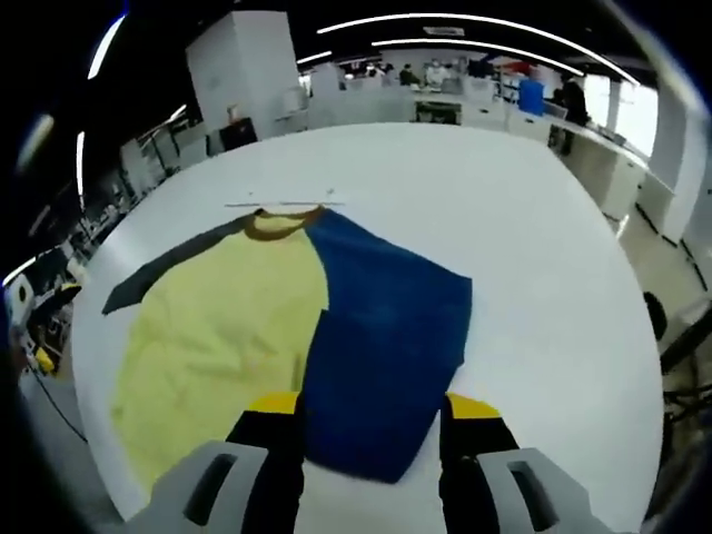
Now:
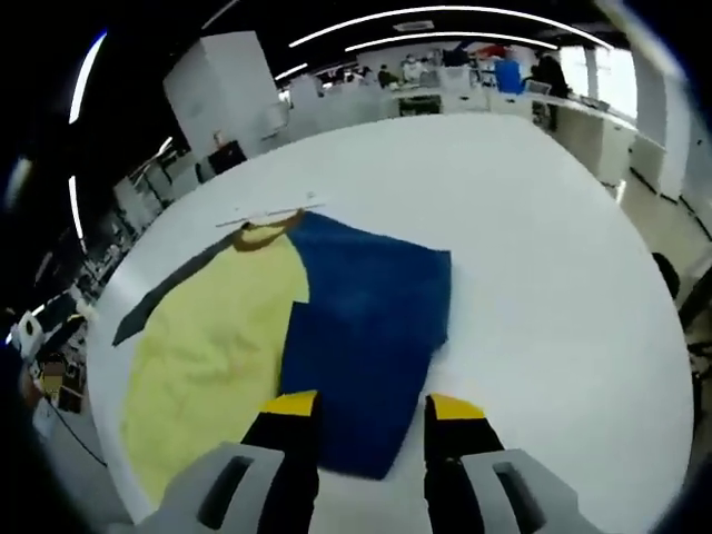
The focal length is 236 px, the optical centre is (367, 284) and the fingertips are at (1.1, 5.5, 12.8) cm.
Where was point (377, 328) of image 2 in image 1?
[399, 344]
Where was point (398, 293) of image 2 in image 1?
[421, 311]
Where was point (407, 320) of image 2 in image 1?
[430, 340]
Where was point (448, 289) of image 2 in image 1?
[468, 317]
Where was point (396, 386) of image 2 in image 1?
[415, 400]
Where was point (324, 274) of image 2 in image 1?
[344, 279]
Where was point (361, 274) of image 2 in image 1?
[383, 286]
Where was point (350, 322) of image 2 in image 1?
[372, 333]
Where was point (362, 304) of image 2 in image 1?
[384, 318]
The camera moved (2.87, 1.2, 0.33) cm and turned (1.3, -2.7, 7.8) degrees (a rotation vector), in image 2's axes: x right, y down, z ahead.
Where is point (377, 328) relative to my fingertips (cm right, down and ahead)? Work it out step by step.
In image 1: (399, 344)
Lens distortion: small
With the camera's turn undone = (399, 344) rotated by (-1.3, 2.7, -7.8) degrees = (419, 345)
Shift in x = 419 - 377 = 42 px
Pixels from centre = 419 - 367 = 52 px
Depth = (focal length * move right - pixels from centre * move ahead) / shift = (236 * 2.87 - 52 * 0.33) / 42 = (677.32 - 17.16) / 42 = 660.16 / 42 = 15.7 cm
Right of the camera = (x - centre x) * depth / focal length = (377 - 367) * 15.7 / 236 = 0.7 cm
Down from the camera = (y - centre y) * depth / focal length = (328 - 284) * 15.7 / 236 = 2.9 cm
Offset = (right, down, depth) - fingertips = (0.7, 2.9, 15.7) - (1.1, 5.5, 12.8) = (-0.4, -2.6, 2.9) cm
Is that point where the fingertips would close? no
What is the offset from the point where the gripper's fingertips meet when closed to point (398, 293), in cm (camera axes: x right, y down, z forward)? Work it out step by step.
In image 1: (421, 311)
Lens distortion: small
With the camera's turn undone = (421, 311) rotated by (-1.3, 2.7, -7.8) degrees = (437, 308)
Shift in x = 437 - 398 = 39 px
Pixels from centre = 437 - 367 = 70 px
Depth = (focal length * move right - pixels from centre * move ahead) / shift = (236 * 2.87 - 70 * 0.33) / 39 = (677.32 - 23.1) / 39 = 654.22 / 39 = 16.8 cm
Right of the camera = (x - centre x) * depth / focal length = (398 - 367) * 16.8 / 236 = 2.2 cm
Down from the camera = (y - centre y) * depth / focal length = (293 - 284) * 16.8 / 236 = 0.6 cm
Offset = (right, down, depth) - fingertips = (2.2, 0.6, 16.8) - (1.1, 5.5, 12.8) = (1.1, -4.9, 4.0) cm
Is that point where the fingertips would close? no
